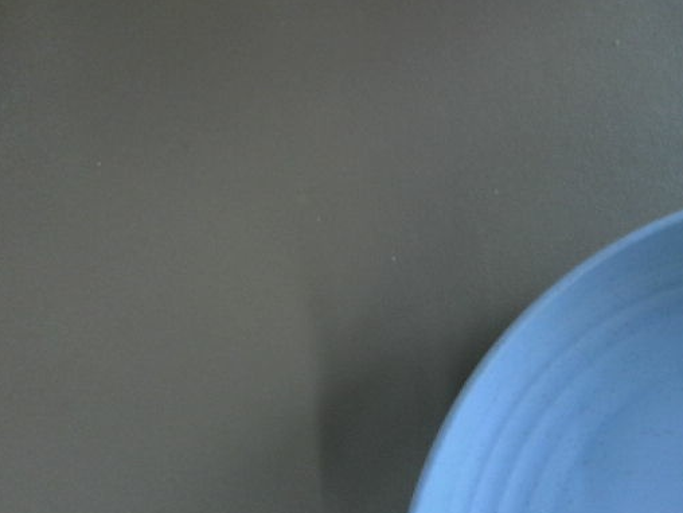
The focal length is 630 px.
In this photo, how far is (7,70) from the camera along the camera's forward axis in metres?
0.189

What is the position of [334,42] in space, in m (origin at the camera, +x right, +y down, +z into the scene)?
(-0.002, -0.065, 0.191)

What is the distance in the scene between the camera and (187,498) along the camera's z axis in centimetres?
18.1

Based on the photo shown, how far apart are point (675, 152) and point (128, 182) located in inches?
6.54

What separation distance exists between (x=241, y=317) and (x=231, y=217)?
30 millimetres

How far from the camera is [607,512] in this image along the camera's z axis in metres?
0.177

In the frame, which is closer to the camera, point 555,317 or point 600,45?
point 555,317

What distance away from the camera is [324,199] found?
0.187 metres

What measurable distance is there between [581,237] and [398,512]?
3.87 inches

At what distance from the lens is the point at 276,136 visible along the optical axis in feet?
0.619

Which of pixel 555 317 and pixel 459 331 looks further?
pixel 459 331

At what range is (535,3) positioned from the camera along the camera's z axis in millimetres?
192

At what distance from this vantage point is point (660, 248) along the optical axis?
0.162 metres

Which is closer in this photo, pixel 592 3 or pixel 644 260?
pixel 644 260

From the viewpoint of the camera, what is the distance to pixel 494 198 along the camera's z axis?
18.8 cm

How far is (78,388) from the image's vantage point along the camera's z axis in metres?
0.183

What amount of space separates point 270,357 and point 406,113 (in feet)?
0.274

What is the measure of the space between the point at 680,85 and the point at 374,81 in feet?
0.313

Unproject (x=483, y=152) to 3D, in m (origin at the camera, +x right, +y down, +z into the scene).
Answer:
(0.043, -0.031, 0.189)

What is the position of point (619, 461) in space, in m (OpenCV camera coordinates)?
(0.080, 0.059, 0.178)

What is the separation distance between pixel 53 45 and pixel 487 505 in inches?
7.22
